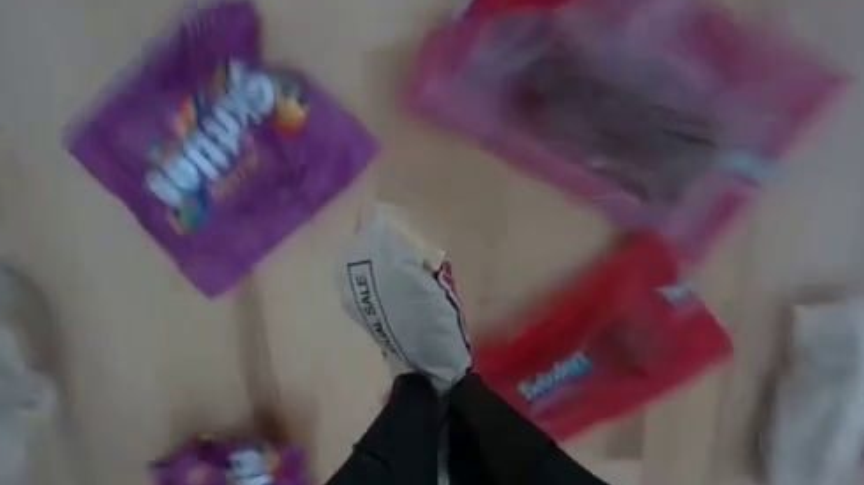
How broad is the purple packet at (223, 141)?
2.9 inches

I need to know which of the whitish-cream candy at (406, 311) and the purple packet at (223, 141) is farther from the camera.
the purple packet

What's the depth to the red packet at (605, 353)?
7.7 inches

